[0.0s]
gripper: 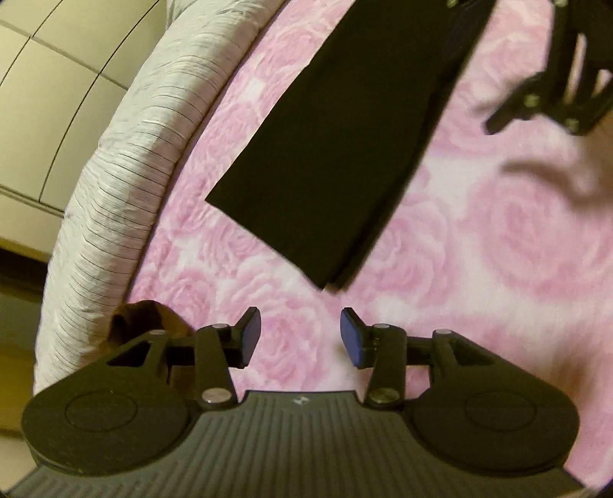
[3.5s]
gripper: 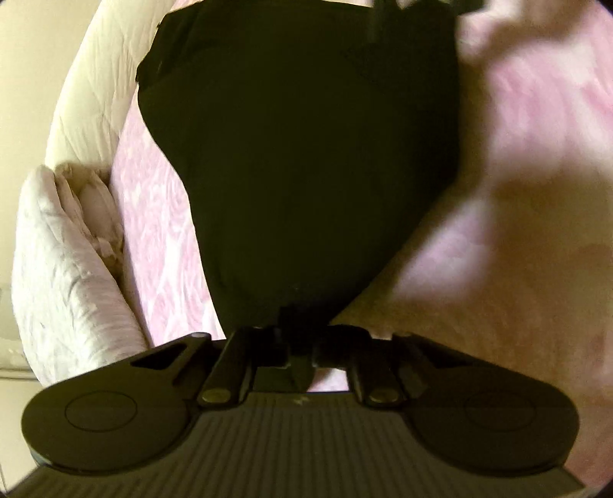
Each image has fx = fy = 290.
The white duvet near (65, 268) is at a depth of 44 cm.
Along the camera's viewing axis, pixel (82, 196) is 74 cm out.
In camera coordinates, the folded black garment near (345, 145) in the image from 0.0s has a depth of 27 cm.
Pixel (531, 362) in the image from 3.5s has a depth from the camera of 10 cm.
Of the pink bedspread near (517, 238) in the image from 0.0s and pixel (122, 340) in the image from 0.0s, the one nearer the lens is the pink bedspread near (517, 238) in the image from 0.0s.
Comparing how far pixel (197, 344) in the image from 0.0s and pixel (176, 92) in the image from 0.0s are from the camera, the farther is pixel (176, 92) in the image from 0.0s.
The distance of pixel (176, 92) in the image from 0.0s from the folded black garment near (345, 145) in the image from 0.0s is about 36 cm.
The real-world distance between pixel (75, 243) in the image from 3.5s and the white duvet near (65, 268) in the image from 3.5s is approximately 6 cm.
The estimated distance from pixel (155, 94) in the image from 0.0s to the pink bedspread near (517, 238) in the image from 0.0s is 60 cm.
